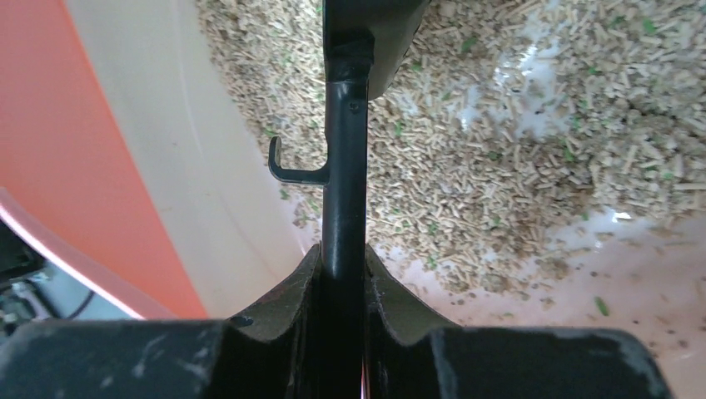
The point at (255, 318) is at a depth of 7.5 centimeters.
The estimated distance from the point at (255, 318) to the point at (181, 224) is 16.0 centimeters.
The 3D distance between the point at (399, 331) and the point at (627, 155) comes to 12.2 centimeters.
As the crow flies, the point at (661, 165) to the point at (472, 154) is 6.9 centimeters.
